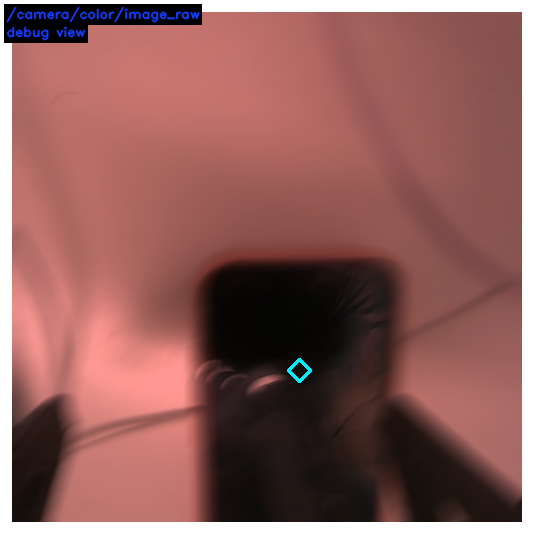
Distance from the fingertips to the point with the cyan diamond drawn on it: 4 cm.
